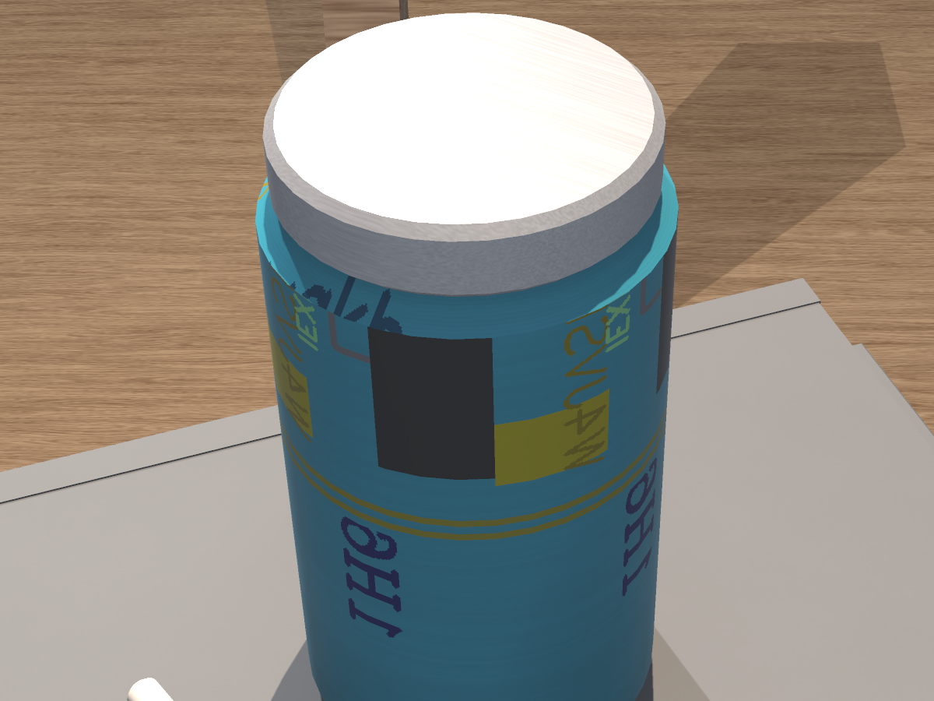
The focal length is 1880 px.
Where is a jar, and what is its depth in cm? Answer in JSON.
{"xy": [472, 357], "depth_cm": 31.5}
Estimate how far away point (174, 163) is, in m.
2.886
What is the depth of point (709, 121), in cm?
293.4
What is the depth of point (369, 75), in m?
0.338
